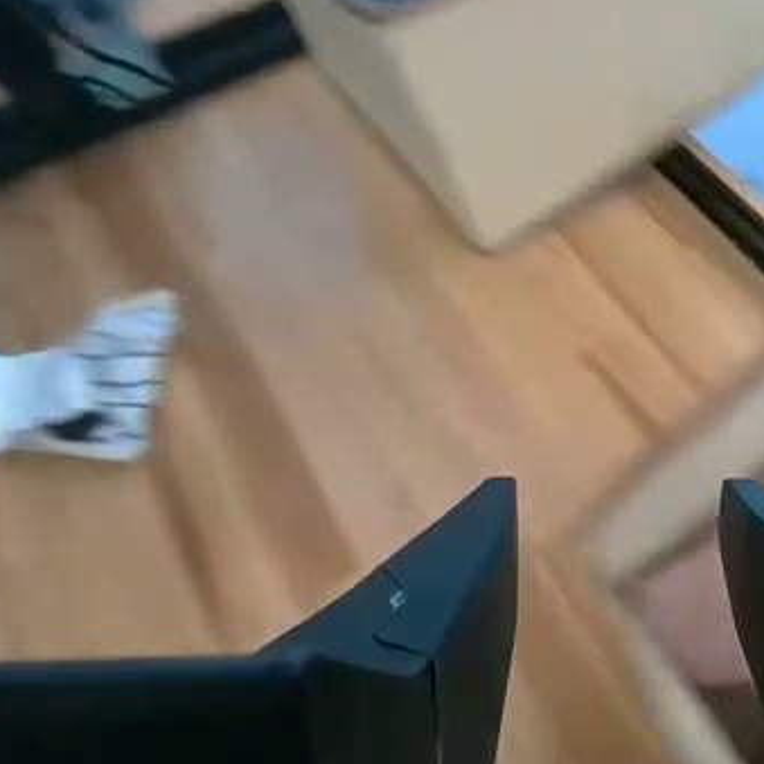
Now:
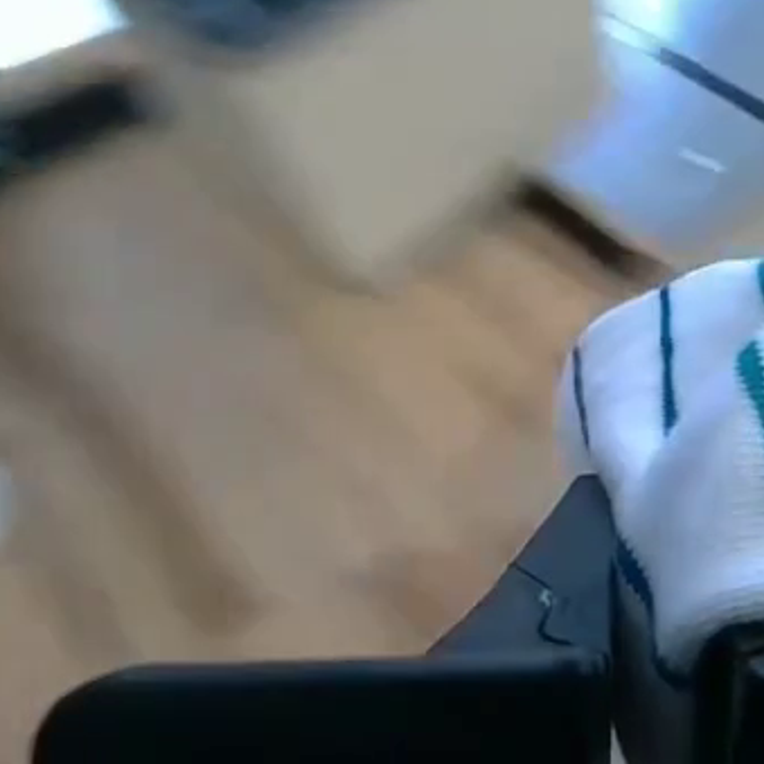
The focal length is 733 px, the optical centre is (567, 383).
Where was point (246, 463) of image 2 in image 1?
[352, 418]
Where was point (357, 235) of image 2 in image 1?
[486, 196]
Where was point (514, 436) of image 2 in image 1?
[624, 428]
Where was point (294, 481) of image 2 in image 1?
[395, 443]
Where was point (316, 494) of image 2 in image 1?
[415, 460]
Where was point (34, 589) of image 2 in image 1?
[147, 513]
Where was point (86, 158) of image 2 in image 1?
[239, 88]
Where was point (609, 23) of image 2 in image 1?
out of view
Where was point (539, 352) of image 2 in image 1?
[662, 340]
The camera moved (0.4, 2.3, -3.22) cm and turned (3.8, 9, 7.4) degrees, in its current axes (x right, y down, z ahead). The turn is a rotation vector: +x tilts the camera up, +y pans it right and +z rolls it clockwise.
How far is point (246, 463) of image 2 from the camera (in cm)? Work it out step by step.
Match in image 1: (352, 418)
Lens distortion: small
Corrected for the turn = (352, 418) rotated by (-3.8, -9, -7.4) degrees = (228, 508)
Disparity in y = 508 − 463 = 45 px
Pixels from centre = 508 − 383 = 125 px
Depth = (focal length × move down − pixels from centre × move ahead) ÷ disparity = (733 × 2.3 − 125 × (-3.22)) ÷ 45 = (1685.9 − (-402.5)) ÷ 45 = 2088.4 ÷ 45 = 46.4 cm
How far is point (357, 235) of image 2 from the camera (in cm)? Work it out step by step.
Match in image 1: (486, 196)
Lens distortion: small
Corrected for the turn = (486, 196) rotated by (-3.8, -9, -7.4) degrees = (348, 261)
Disparity in y = 261 − 235 = 26 px
Pixels from centre = 261 − 383 = -122 px
Depth = (focal length × move down − pixels from centre × move ahead) ÷ disparity = (733 × 2.3 − (-122) × (-3.22)) ÷ 26 = (1685.9 − 392.84) ÷ 26 = 1293.06 ÷ 26 = 49.7 cm
